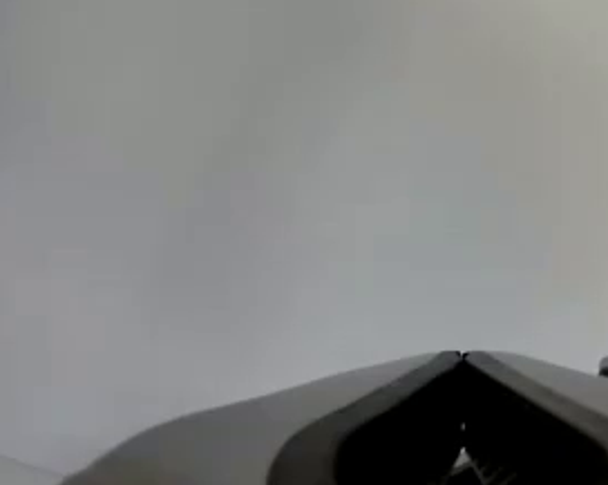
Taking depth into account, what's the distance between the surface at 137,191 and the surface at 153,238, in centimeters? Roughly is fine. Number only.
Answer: 4
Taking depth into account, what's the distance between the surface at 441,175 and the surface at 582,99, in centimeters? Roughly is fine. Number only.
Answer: 42
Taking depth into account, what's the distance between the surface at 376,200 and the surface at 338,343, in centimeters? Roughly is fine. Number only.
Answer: 17
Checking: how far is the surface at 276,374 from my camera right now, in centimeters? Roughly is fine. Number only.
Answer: 38
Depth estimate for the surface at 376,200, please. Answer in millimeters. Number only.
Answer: 383
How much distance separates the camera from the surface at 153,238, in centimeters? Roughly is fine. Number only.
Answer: 33
